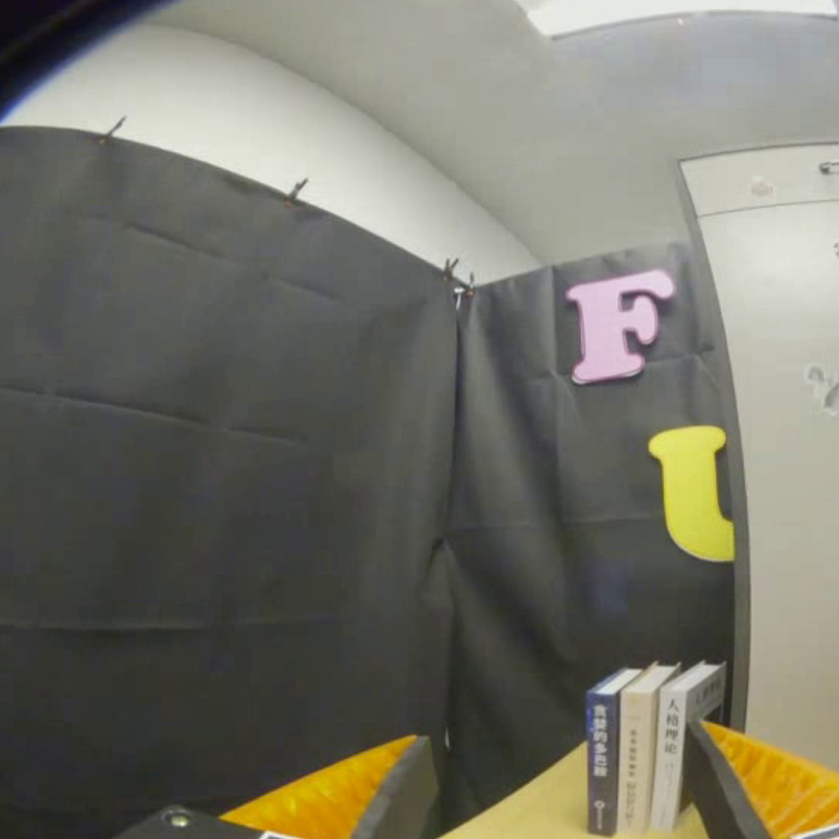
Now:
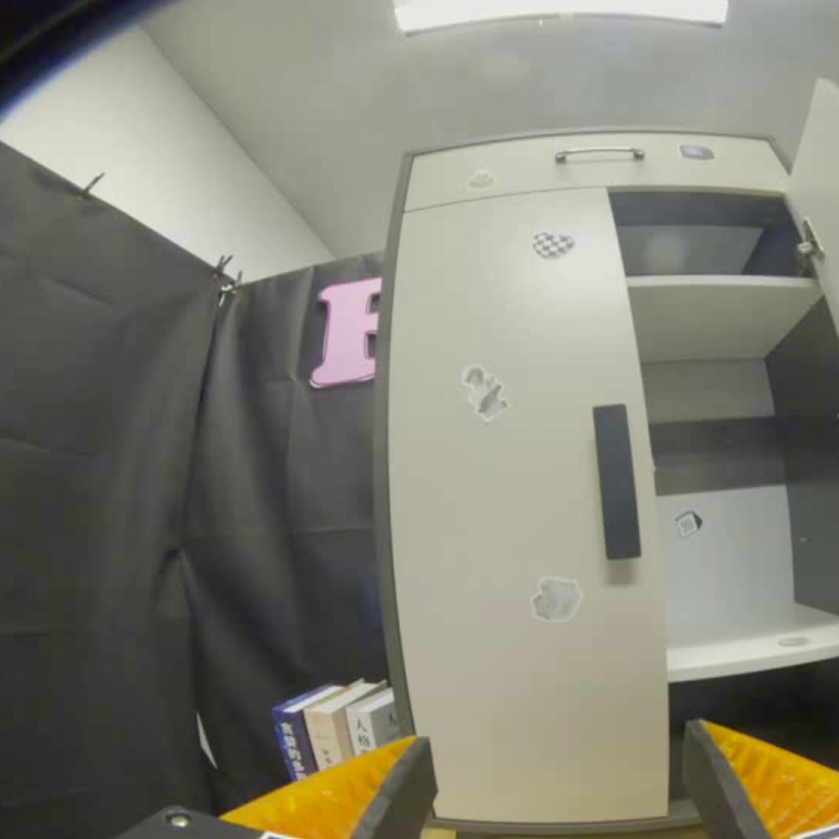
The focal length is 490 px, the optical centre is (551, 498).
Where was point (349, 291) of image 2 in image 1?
[597, 290]
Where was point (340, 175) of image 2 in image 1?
[532, 180]
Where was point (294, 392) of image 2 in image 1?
[557, 388]
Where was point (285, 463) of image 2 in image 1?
[555, 457]
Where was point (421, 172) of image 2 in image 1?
[695, 178]
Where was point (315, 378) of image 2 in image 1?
[578, 375]
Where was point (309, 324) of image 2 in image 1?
[562, 323]
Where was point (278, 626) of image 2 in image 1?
[547, 614]
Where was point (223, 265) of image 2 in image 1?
[451, 267]
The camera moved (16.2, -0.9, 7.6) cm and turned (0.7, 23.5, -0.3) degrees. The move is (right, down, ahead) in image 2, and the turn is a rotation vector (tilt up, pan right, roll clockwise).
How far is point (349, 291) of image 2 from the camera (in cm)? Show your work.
Same point in image 1: (597, 290)
Lens distortion: too large to triangulate
Depth ≈ 117.8 cm
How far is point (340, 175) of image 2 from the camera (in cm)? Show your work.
Same point in image 1: (532, 180)
Lens distortion: too large to triangulate
Depth ≈ 183.9 cm
